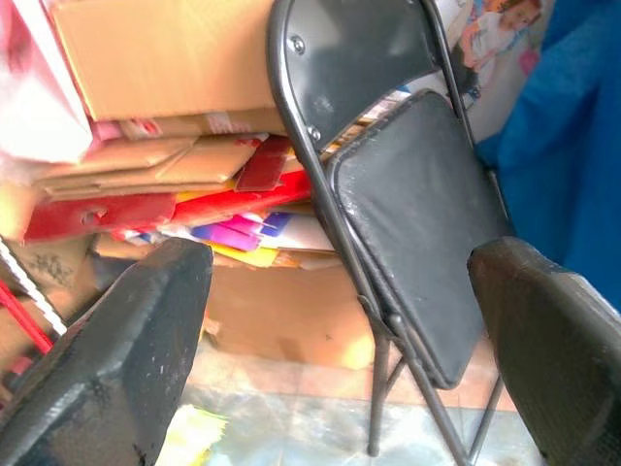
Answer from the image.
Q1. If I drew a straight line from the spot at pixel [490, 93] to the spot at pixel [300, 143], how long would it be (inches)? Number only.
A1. 22.2

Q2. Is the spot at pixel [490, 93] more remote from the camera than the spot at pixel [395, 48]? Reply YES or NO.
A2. YES

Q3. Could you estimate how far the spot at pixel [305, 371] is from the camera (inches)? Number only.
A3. 36.0

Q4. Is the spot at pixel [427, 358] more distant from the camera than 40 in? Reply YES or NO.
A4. NO

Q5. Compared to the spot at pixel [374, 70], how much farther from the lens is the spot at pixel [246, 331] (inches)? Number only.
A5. 15.3

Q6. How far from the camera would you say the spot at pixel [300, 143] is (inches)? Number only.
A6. 16.6

